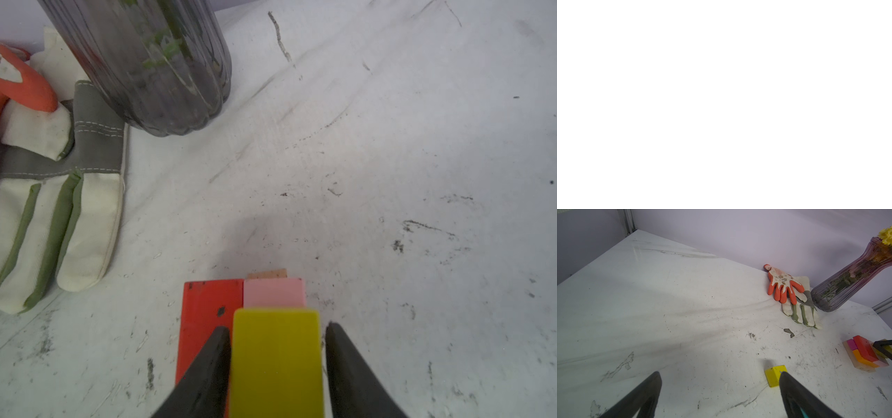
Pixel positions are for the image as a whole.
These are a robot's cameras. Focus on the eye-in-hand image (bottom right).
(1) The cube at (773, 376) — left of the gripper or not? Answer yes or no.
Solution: No
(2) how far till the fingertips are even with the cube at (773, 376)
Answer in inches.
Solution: Roughly 3.2 inches
